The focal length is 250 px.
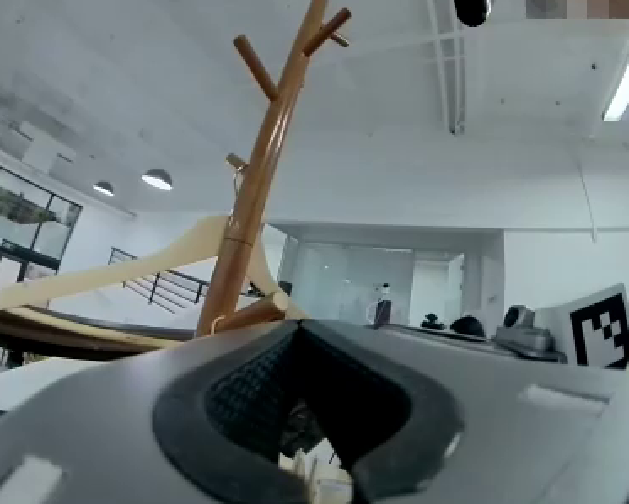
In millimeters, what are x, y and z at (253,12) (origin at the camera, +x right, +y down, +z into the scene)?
(-589, -2329, 1772)

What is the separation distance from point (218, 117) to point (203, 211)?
5.778ft

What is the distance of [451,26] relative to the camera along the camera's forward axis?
148.6 cm

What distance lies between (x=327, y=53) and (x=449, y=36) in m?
1.246

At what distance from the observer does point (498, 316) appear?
8.213 ft

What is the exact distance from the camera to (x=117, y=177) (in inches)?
191.39

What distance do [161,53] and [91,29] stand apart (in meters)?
1.071

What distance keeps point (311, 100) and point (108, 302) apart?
5797mm

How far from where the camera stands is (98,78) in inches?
99.85

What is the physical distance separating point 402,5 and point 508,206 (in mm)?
2318

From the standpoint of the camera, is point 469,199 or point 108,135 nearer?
point 469,199

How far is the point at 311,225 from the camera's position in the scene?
360.5 centimetres

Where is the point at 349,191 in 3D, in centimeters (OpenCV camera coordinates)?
(47.9, -80.2, 331.4)

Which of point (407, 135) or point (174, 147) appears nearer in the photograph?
point (407, 135)

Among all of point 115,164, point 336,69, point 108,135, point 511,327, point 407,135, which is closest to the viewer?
point 511,327

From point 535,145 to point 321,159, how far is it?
9.376 ft

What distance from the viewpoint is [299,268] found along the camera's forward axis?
5057 mm

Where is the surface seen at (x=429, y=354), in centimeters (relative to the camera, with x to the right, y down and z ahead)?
(3.6, 3.4, 7.9)

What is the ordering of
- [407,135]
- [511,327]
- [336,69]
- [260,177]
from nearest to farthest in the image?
[511,327] → [260,177] → [336,69] → [407,135]

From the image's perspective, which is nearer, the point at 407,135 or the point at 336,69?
the point at 336,69

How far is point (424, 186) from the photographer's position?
9.476 ft

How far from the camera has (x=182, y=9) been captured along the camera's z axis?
1.712m

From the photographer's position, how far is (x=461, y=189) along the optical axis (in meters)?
2.690
